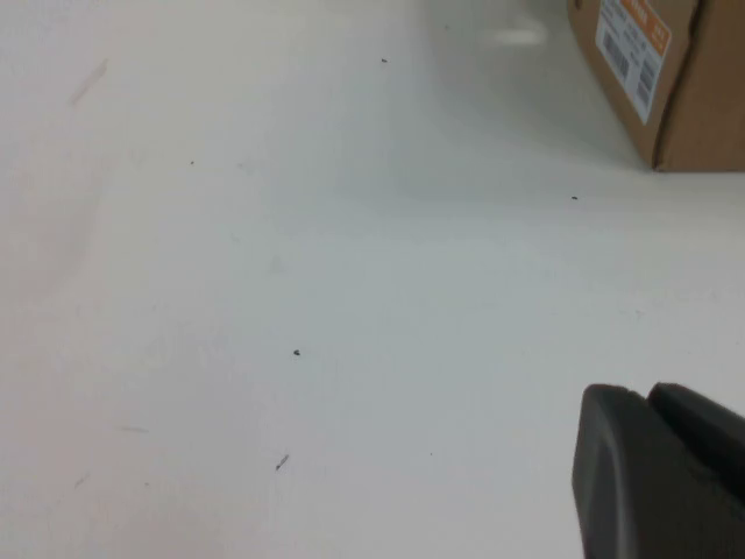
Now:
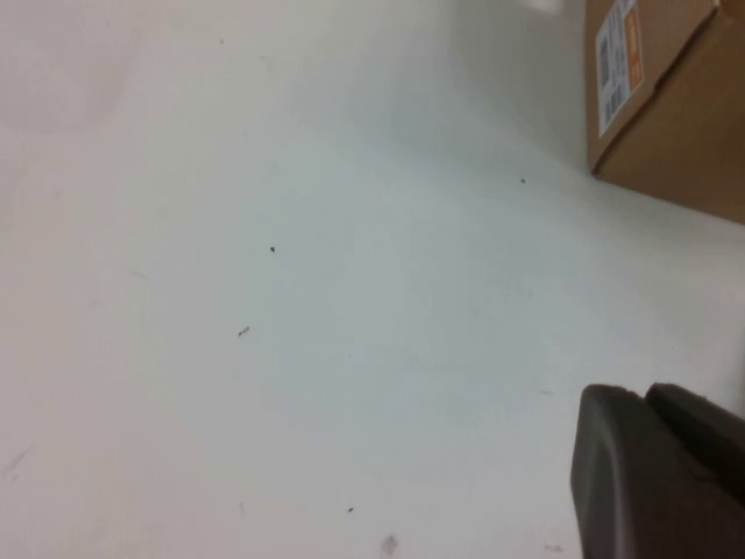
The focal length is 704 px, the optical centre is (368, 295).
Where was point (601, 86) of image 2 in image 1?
[622, 77]
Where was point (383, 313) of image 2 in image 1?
[459, 388]
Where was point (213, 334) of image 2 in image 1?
[243, 477]
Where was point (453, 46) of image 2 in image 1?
[442, 97]
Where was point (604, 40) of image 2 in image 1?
[606, 35]
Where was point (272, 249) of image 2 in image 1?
[296, 353]
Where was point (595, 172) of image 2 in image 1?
[655, 165]
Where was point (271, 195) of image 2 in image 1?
[280, 293]
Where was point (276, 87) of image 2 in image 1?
[260, 187]
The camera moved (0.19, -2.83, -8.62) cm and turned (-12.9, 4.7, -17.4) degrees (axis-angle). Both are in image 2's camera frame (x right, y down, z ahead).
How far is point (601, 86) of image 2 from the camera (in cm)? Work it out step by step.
In image 1: (622, 77)
Lens distortion: small
Corrected for the turn = (622, 77) rotated by (12.9, -4.7, 17.4) degrees = (659, -14)
Parallax in y = -14 − 86 = -100 px
Pixels from centre = -14 − 295 = -309 px
Depth = (focal length × move down − pixels from centre × move ahead) / parallax = (704 × (-2.83) − (-309) × (-8.62)) / (-100) = (-1992.32 − 2663.58) / (-100) = -4655.9 / (-100) = 46.6 cm
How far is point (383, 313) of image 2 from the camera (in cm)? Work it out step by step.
In image 1: (459, 388)
Lens distortion: small
Corrected for the turn = (459, 388) rotated by (12.9, -4.7, 17.4) degrees = (393, 245)
Parallax in y = 245 − 313 = -68 px
Pixels from centre = 245 − 295 = -50 px
Depth = (focal length × move down − pixels from centre × move ahead) / parallax = (704 × (-2.83) − (-50) × (-8.62)) / (-68) = (-1992.32 − 431) / (-68) = -2423.32 / (-68) = 35.6 cm
